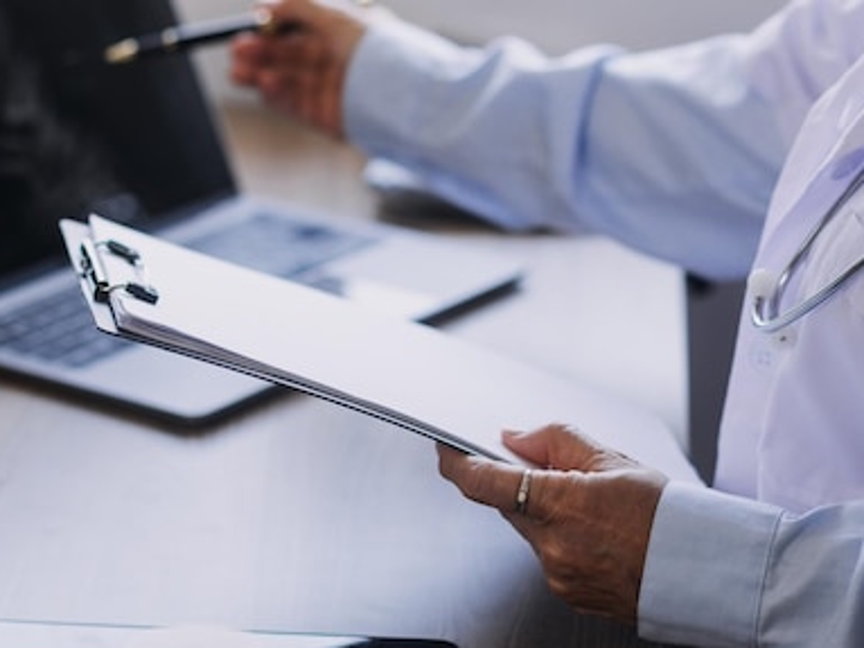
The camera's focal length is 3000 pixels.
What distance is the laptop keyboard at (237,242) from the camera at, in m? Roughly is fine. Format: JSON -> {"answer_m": 1.77}
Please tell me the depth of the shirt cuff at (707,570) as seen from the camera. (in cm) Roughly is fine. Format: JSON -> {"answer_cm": 128}
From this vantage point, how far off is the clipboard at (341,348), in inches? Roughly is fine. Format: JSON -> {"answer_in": 54}
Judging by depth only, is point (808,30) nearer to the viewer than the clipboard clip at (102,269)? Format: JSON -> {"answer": false}
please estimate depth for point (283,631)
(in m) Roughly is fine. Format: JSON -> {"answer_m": 1.30}
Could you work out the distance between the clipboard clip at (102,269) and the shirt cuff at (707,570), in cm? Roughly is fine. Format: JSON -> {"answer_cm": 29}
